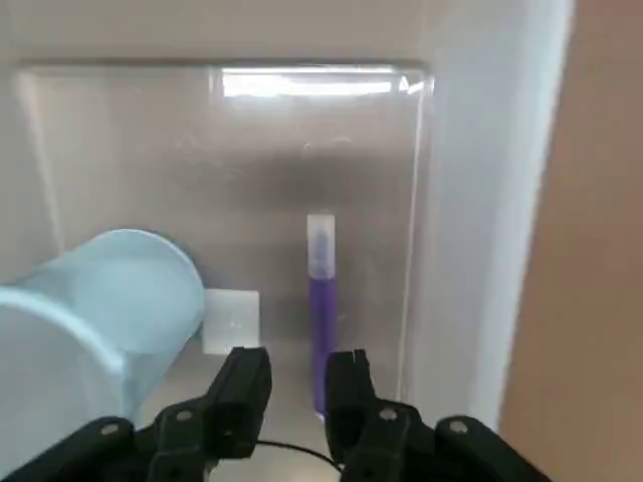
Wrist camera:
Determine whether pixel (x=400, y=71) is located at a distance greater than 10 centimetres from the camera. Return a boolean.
True
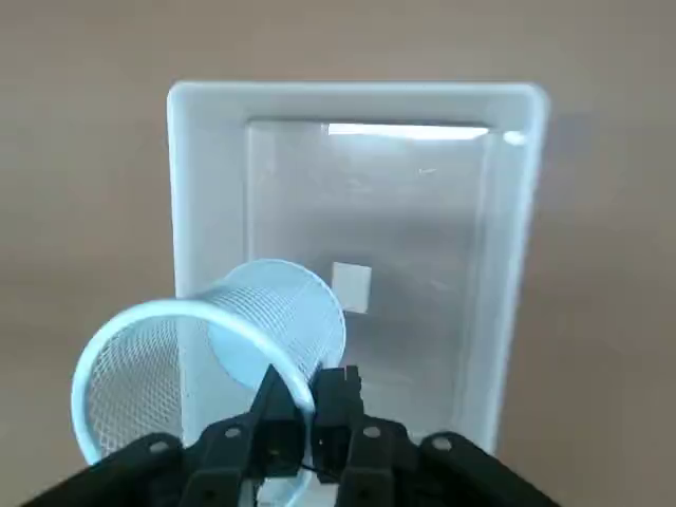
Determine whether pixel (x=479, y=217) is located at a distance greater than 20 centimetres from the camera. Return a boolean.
True
